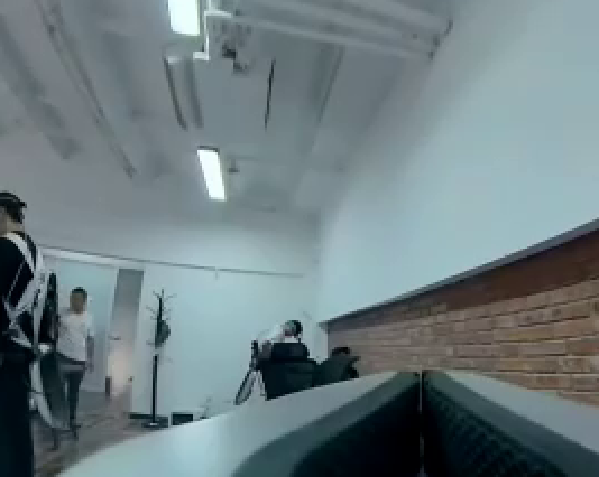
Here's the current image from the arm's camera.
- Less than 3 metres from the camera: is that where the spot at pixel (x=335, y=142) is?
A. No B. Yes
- A.
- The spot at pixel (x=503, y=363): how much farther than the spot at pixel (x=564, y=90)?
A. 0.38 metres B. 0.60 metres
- A.
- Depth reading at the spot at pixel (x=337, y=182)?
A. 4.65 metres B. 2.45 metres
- A.
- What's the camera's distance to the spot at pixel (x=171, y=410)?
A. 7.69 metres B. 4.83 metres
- B.
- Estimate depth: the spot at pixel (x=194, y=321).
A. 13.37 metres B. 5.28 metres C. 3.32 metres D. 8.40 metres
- B.
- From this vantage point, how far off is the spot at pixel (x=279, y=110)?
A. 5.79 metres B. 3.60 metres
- B.
